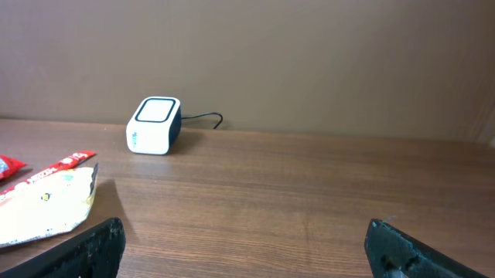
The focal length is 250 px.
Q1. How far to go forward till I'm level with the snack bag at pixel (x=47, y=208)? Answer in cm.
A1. About 17.2 cm.

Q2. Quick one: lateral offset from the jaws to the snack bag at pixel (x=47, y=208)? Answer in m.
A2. Approximately 0.248 m to the left.

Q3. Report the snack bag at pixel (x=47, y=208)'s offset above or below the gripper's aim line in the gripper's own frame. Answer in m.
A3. The gripper should go 0.138 m down.

